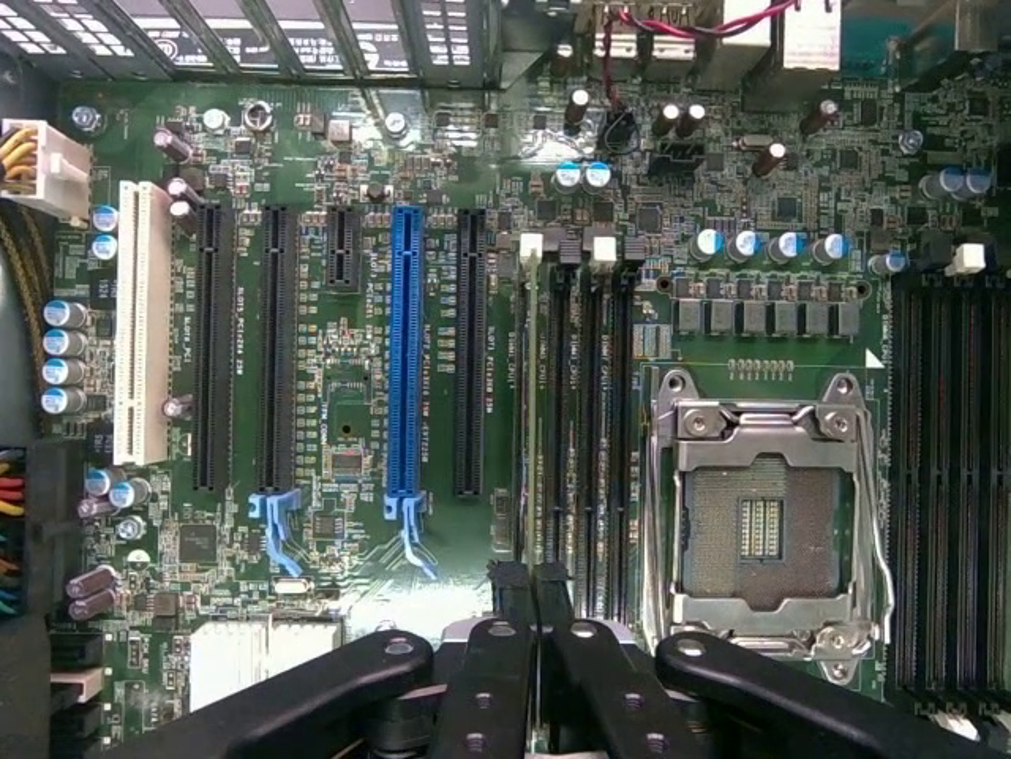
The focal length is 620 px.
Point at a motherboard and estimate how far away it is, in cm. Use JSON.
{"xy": [349, 397], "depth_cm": 20.1}
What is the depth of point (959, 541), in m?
0.203
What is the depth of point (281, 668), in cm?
19.2
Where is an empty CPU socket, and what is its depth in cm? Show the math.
Location: (766, 513)
Edge pixels: (654, 510), (875, 518)
Apparent size = √((875 − 654)² + (518 − 510)²) = 221 px
Real size ≈ 7.3 cm
Distance from the camera = focal length × real size / apparent size = 620 × 7.3 / 221 = 20.5 cm
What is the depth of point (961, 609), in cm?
20.3
